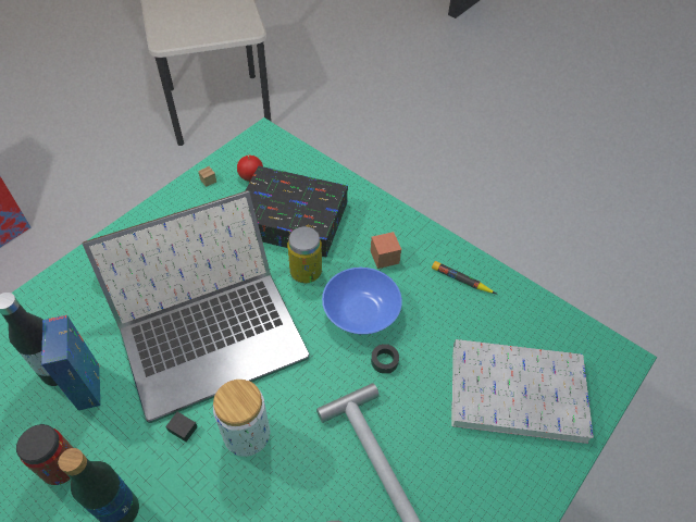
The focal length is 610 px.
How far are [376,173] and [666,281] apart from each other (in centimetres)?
116.6

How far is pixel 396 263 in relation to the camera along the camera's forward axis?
127.2cm

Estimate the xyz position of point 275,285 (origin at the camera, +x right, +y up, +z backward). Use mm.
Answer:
(-144, -49, -1222)

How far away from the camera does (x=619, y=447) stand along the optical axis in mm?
1851

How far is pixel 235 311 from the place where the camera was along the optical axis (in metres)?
1.181

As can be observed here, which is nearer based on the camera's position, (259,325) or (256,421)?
(256,421)

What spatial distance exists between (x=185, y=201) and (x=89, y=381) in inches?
18.79

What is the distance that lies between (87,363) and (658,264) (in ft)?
6.643

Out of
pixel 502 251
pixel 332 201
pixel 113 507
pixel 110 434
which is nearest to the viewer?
pixel 113 507

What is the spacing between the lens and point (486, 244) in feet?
7.597

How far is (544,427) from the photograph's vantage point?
3.411 ft

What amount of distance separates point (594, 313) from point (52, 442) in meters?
1.787

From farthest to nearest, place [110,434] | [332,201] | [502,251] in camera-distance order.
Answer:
[502,251], [332,201], [110,434]

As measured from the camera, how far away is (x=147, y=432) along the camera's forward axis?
104.5cm

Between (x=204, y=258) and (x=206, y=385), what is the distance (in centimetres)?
23.9

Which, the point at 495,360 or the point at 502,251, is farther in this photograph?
the point at 502,251

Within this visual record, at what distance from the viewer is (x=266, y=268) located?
122.5cm

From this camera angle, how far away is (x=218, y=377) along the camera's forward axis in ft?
3.596

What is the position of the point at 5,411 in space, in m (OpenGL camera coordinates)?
(-0.592, -0.261, -1.061)

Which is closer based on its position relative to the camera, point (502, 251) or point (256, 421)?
point (256, 421)

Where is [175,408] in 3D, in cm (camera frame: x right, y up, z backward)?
(-29.8, -25.5, -105.9)

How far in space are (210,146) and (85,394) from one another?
1.733 meters

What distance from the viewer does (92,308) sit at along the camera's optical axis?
119.1cm
